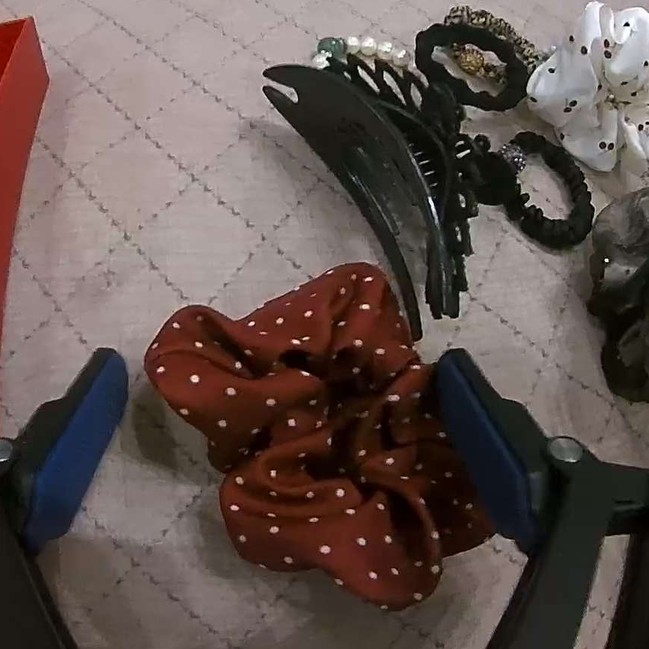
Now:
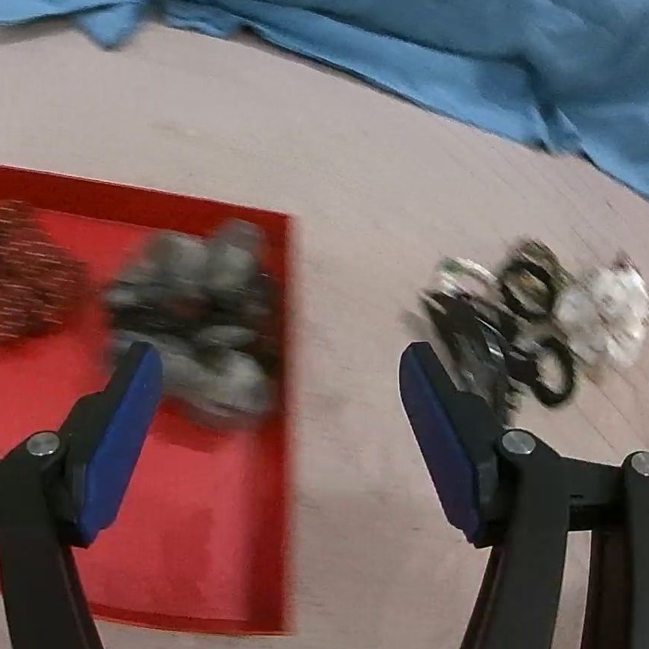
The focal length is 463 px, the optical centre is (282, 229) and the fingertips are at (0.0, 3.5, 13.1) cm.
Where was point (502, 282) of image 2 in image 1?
[427, 57]
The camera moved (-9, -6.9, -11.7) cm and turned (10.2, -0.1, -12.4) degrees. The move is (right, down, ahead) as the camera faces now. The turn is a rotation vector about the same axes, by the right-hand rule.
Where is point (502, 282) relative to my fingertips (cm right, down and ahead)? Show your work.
Match in image 1: (427, 57)
Lens distortion: too large to triangulate
Estimated depth ≈ 32.3 cm
Right of the camera ≈ 16.8 cm
Down from the camera ≈ 4.1 cm
From the fingertips = (right, down, depth) − fingertips = (16.8, 4.1, 32.3) − (0.0, 3.5, 13.1) = (16.8, 0.6, 19.2) cm
Between the fingers? no
